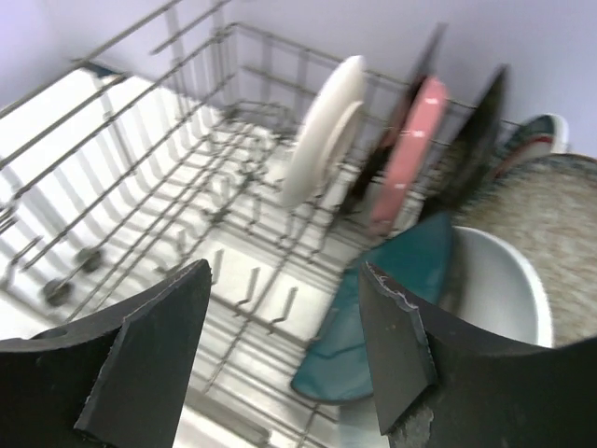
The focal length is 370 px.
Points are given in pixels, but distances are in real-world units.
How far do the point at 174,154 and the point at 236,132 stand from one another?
0.356 feet

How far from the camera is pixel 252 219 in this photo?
0.522 meters

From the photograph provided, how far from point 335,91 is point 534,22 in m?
0.231

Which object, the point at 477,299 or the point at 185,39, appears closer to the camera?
the point at 477,299

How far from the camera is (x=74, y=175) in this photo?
21.92 inches

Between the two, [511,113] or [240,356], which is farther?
[511,113]

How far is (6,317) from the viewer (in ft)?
1.400

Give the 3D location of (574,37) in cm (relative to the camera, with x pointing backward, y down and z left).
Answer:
(-37.8, -20.0, -28.7)

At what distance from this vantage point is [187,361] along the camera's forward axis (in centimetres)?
11.9

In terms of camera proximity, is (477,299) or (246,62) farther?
(246,62)

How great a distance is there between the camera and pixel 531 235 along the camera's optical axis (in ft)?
0.980

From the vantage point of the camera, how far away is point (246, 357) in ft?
1.376

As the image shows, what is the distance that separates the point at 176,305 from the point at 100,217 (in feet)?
1.580

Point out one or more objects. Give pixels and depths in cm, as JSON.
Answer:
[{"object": "leaning teal plate", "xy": [340, 343], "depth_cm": 37.6}]

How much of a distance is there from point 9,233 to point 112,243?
0.457 feet

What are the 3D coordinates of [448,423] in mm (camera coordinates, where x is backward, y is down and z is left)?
(-68, 36, -28)

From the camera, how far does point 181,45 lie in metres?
0.610

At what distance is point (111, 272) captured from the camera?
45.6 cm
